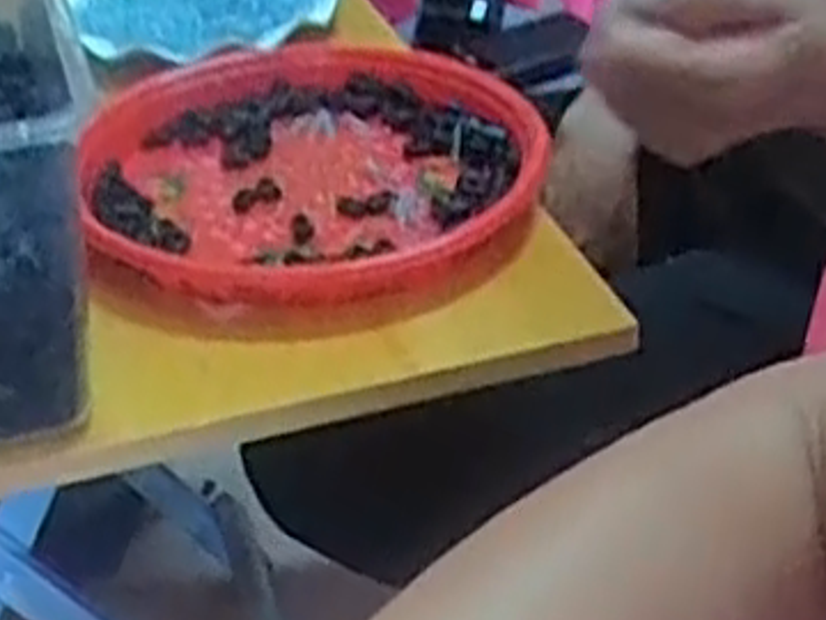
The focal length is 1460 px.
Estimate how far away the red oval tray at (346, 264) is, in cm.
76.8
